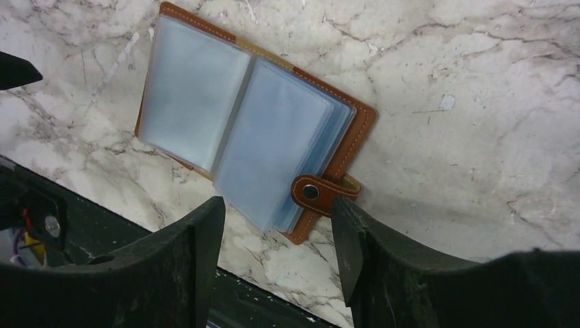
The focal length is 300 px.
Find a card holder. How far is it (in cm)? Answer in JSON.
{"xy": [293, 124], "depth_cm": 17.4}
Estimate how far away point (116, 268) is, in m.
0.062
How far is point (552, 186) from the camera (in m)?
0.138
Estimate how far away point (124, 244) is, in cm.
30.6
